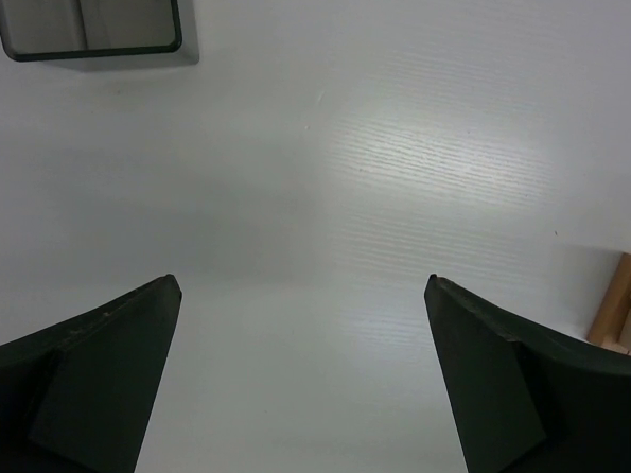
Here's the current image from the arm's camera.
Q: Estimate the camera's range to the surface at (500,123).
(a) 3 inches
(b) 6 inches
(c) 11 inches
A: c
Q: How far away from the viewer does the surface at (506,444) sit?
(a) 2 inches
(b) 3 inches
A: b
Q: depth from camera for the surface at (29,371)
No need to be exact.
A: 3 inches
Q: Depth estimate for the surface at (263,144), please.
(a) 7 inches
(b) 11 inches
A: b
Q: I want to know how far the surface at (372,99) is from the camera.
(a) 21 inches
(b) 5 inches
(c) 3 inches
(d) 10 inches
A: d
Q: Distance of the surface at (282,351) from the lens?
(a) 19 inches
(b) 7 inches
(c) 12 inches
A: c
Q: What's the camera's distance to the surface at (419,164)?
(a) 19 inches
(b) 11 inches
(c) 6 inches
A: b
